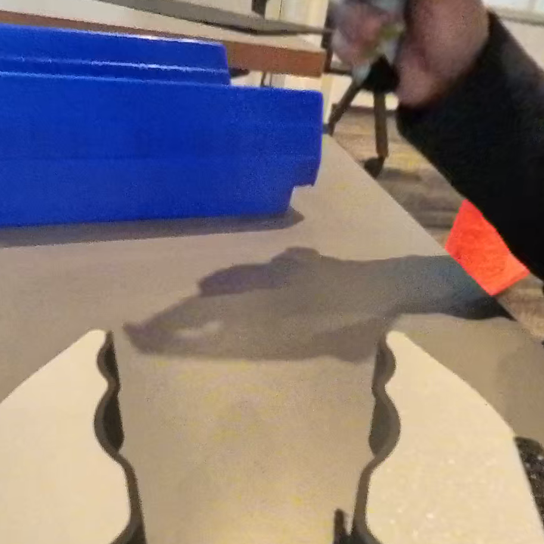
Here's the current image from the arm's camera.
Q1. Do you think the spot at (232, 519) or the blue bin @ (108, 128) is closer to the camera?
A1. That's the spot at (232, 519).

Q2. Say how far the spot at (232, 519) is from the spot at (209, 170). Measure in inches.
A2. My estimate is 11.5 inches.

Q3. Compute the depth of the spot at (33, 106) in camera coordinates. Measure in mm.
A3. The camera is 323 millimeters from the spot at (33, 106).

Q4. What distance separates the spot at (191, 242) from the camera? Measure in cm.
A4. About 38.8 centimeters.

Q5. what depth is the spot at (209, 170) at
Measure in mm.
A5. 407 millimeters, roughly.

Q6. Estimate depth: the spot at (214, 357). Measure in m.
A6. Close to 0.265 meters.

